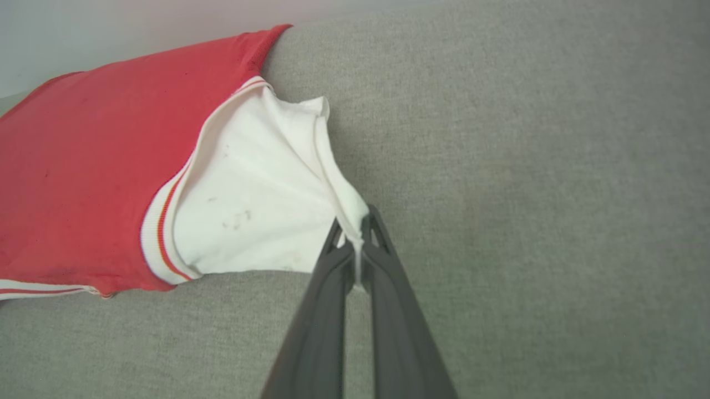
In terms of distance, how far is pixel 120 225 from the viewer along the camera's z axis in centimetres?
16.9

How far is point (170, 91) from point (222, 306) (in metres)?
0.175

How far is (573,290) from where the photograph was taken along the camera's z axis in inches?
4.91

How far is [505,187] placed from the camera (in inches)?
5.69

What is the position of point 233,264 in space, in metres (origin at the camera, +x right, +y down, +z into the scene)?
(-0.069, 0.039, 0.153)

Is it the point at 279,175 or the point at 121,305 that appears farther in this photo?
the point at 121,305

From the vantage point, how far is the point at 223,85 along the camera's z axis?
0.653 feet

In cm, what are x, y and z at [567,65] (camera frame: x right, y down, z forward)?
(13.5, -8.2, 16.4)

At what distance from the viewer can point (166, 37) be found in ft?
1.367

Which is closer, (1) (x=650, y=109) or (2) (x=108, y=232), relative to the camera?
(1) (x=650, y=109)

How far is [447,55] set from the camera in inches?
7.19

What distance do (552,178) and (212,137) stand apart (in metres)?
0.196

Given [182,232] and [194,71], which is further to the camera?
[194,71]

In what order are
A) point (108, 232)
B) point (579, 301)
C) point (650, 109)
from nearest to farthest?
point (579, 301) → point (650, 109) → point (108, 232)

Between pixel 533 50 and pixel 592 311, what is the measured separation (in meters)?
0.158

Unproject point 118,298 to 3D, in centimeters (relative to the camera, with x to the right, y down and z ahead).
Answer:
(-15.1, 6.6, 16.7)

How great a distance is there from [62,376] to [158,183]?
140mm

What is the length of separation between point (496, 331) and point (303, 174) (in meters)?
0.120

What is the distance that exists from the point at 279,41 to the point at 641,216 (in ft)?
0.878

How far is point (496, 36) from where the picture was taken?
18.2 cm

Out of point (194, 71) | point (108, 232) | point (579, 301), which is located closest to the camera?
point (579, 301)

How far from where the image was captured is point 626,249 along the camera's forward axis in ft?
0.414

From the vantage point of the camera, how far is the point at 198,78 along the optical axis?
0.688ft
